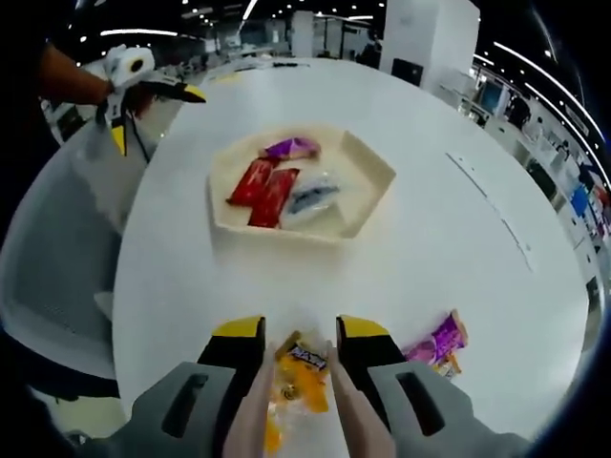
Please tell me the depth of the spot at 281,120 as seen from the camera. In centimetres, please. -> About 35.9cm
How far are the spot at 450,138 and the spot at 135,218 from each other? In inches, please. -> About 26.6in
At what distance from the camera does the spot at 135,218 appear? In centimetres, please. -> About 20.9cm
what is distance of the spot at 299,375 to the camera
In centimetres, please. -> About 11.0cm
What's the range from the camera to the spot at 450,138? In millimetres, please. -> About 381mm
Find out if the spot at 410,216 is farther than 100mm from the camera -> Yes
